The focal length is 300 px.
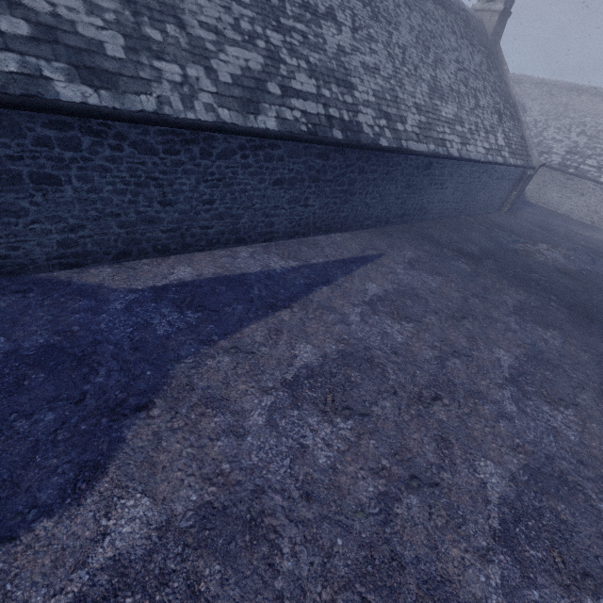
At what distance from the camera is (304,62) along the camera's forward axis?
25.4ft

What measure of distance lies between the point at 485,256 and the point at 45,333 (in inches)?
539

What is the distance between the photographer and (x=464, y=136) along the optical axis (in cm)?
1309

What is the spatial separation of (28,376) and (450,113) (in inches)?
623

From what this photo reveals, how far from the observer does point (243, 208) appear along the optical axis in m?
7.58

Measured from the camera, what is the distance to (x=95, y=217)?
18.6 ft

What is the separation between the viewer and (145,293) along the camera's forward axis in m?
5.85

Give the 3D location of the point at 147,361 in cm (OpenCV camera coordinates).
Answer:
(-237, 92, 464)

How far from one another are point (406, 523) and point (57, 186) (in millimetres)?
7214

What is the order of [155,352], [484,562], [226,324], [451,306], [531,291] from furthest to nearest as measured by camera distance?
[531,291] > [451,306] > [226,324] > [155,352] > [484,562]

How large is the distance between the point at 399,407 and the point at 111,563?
4.11 metres

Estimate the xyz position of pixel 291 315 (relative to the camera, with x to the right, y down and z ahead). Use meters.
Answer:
(-0.21, 0.29, 6.32)

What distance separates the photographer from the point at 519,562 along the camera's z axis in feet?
11.7

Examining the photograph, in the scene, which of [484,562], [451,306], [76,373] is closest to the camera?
[484,562]

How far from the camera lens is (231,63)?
20.9 ft

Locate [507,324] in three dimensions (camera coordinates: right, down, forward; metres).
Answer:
(5.49, 0.62, 8.05)

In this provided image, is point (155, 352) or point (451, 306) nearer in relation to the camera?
point (155, 352)

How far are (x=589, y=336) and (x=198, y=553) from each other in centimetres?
1083

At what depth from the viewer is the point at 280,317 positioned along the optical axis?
620cm

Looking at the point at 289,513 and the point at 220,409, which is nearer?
the point at 289,513

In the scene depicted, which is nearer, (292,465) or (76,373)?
(292,465)

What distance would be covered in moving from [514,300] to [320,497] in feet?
29.3

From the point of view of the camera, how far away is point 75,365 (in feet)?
14.2
